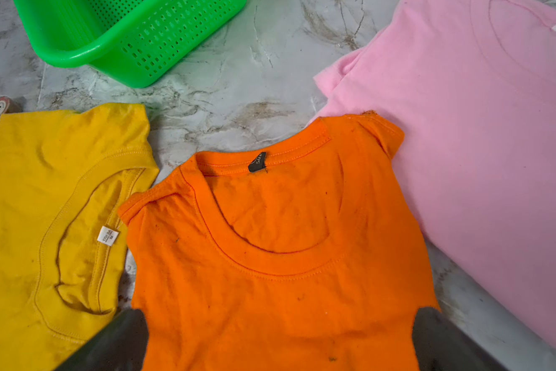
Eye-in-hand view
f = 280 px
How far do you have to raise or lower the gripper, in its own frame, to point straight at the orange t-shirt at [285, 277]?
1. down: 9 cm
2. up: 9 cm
1
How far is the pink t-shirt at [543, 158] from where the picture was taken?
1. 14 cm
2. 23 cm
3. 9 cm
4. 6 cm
2
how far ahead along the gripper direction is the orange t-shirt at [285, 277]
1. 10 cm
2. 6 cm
1
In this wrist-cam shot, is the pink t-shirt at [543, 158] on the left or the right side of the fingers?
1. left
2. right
2
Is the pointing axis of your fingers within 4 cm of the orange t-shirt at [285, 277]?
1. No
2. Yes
1
